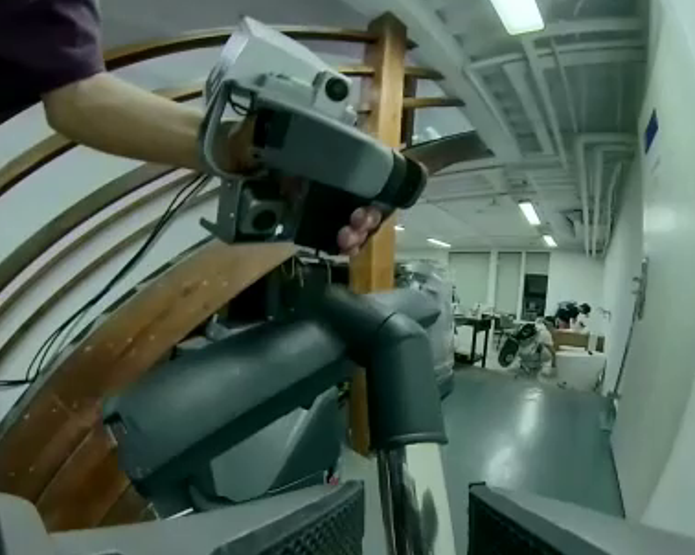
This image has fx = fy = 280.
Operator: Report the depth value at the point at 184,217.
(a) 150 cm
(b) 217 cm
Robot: b
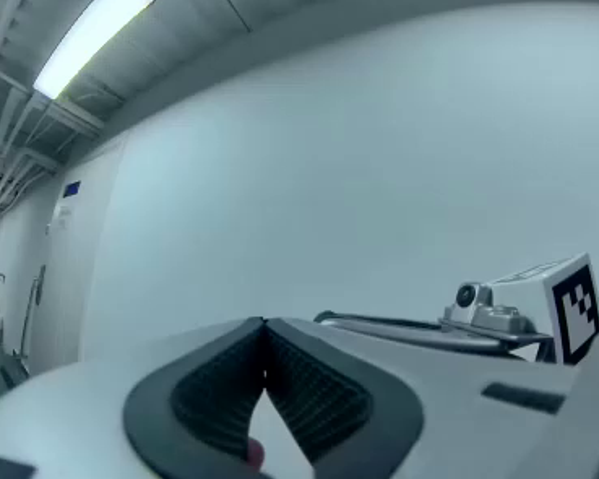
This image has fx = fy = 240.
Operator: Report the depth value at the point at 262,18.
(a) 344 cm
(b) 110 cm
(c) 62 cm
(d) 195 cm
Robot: b
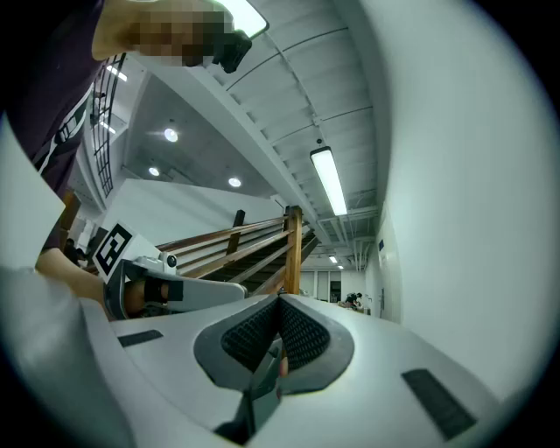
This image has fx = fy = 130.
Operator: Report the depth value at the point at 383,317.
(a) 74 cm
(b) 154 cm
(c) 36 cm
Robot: b
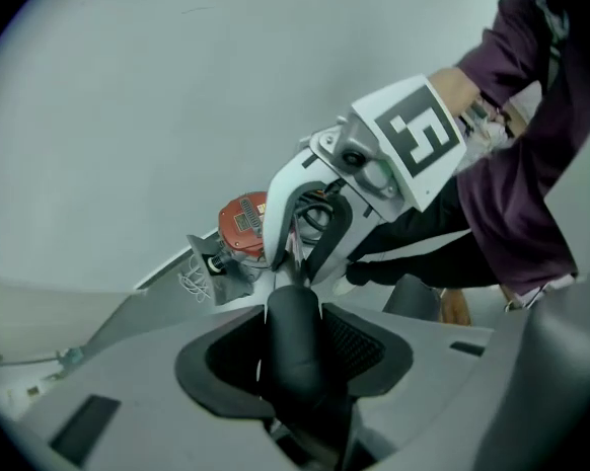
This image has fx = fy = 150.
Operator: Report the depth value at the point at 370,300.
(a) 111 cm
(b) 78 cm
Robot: a
